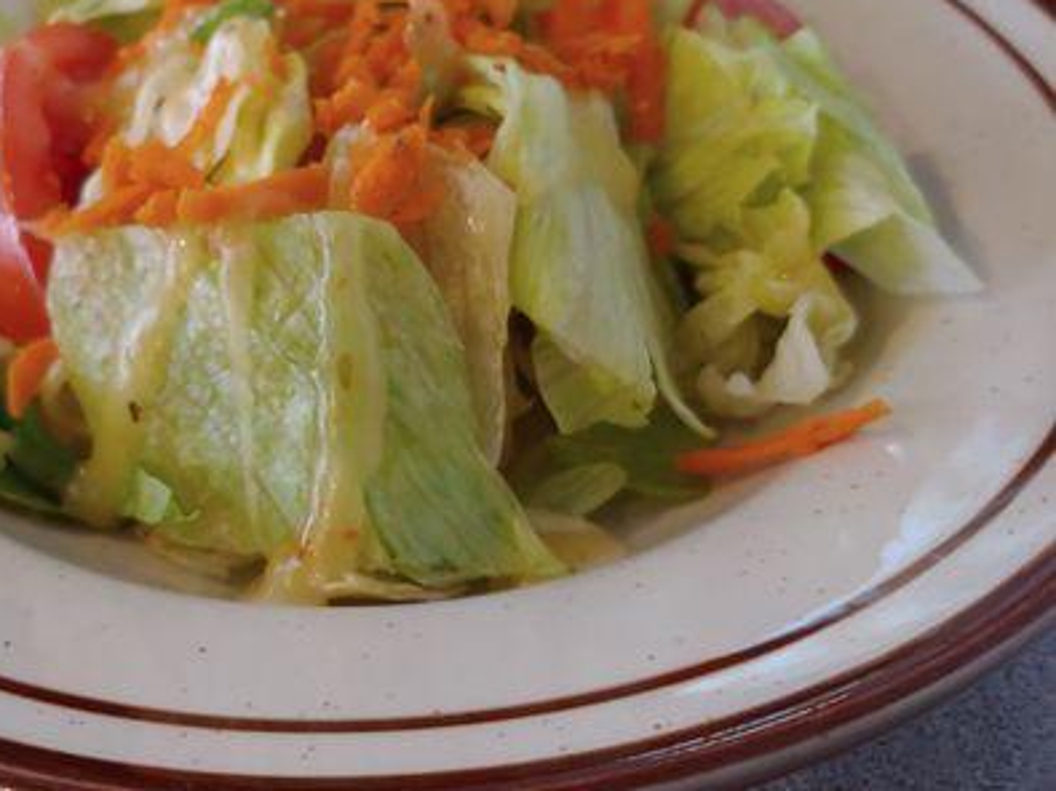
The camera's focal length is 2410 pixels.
hmm, the creamy dressing drizzle at pixel (338, 431) or the chopped lettuce at pixel (284, 402), which one is actually larger
In real life, the chopped lettuce.
How long would the shredded carrot at pixel (781, 442) be if I held it up to a ruler?
around 30 millimetres
How distant is the chopped lettuce at pixel (284, 402) from the creamy dressing drizzle at pixel (338, 431)?
Close to 9 millimetres.
What's farther from the viewpoint: the creamy dressing drizzle at pixel (338, 431) or the red tomato wedge at pixel (12, 175)?
I think the red tomato wedge.
will need to grip the shredded carrot at pixel (781, 442), how wide is it
Something like 4 millimetres.
